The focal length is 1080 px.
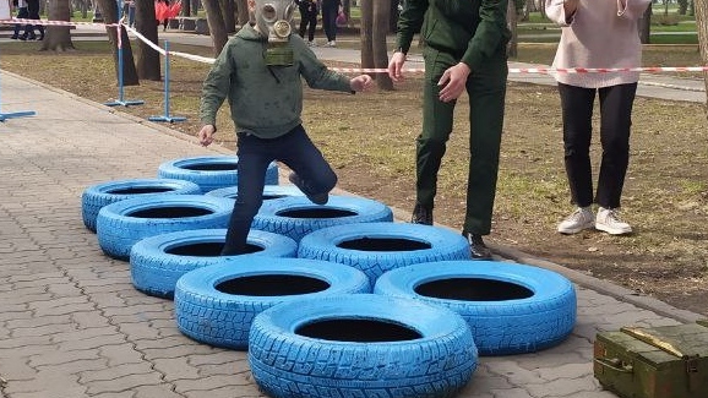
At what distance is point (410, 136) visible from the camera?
12773 millimetres

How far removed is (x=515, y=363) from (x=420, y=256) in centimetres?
103

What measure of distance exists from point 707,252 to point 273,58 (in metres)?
3.13

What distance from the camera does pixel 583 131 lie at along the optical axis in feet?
22.9

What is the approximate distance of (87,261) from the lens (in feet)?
22.1

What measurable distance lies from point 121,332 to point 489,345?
1.78 m

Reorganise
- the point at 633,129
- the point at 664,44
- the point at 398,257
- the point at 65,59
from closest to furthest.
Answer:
the point at 398,257, the point at 633,129, the point at 65,59, the point at 664,44

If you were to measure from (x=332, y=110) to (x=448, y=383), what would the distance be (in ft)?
38.0

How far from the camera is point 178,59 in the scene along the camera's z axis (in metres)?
26.2

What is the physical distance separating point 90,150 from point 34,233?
13.8 ft

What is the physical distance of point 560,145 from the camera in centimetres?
1208

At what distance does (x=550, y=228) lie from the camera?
25.3ft

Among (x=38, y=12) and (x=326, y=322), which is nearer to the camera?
(x=326, y=322)

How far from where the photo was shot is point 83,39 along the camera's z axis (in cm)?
4061

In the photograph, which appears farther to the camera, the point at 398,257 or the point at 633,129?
the point at 633,129

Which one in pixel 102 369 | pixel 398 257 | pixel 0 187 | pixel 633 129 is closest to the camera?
pixel 102 369

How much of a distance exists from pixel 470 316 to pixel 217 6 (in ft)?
54.6

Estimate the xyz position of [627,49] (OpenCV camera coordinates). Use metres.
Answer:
(1.72, -0.94, 6.77)

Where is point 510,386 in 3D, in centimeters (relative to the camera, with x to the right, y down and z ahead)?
(66, 79, 456)

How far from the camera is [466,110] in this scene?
14.9 metres

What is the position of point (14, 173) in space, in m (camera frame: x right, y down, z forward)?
(-3.21, -0.24, 10.16)

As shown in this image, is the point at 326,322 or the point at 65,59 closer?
the point at 326,322

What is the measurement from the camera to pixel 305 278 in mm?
5607
